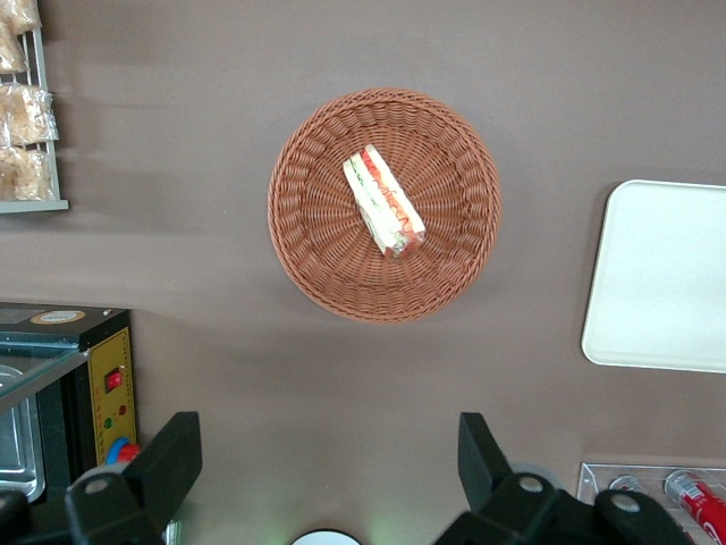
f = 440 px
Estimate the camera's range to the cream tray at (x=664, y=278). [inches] Around 24.3 inches
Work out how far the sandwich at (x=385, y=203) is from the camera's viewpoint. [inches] Around 20.0 inches
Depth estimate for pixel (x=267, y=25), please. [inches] Around 22.0 inches
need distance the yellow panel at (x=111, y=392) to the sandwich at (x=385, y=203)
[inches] Around 17.5 inches
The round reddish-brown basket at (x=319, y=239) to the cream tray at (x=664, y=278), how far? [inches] Around 19.2 inches
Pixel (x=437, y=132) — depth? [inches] Around 21.9 inches
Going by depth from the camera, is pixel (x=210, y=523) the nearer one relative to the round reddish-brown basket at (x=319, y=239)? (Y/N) N
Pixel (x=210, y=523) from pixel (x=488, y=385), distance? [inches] Around 19.8 inches
